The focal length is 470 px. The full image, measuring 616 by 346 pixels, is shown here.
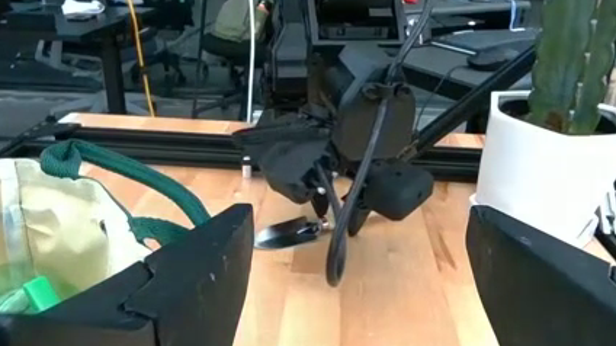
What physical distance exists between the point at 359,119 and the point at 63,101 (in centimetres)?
349.5

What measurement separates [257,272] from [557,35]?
14.29 inches

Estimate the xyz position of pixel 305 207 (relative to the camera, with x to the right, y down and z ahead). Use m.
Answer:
(-0.002, 0.040, 0.561)

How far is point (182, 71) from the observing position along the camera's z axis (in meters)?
3.558

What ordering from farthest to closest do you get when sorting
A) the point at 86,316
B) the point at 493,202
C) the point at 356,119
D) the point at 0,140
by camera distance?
the point at 0,140
the point at 493,202
the point at 356,119
the point at 86,316

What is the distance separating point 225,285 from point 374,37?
31.7 centimetres

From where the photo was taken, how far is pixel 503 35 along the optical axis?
116.3 centimetres

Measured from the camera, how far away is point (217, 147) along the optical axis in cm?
67.5

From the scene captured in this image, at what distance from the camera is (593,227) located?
1.705ft

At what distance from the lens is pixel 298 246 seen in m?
0.494

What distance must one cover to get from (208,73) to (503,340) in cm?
358.8

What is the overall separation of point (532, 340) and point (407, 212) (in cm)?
33.4

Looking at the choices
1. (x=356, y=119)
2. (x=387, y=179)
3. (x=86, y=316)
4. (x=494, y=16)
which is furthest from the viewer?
(x=494, y=16)

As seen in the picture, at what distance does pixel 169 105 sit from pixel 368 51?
3130mm

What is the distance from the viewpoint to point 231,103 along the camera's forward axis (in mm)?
3253

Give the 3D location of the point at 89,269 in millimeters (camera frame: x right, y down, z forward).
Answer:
(-134, 59, 293)

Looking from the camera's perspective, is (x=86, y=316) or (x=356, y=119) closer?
(x=86, y=316)

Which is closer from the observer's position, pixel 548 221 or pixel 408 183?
pixel 408 183

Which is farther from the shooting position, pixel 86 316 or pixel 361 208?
pixel 361 208

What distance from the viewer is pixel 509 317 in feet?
0.290

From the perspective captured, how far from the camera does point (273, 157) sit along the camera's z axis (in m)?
0.402

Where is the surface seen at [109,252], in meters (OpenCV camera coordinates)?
(-0.121, 0.048, 0.291)

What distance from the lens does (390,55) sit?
0.364 meters
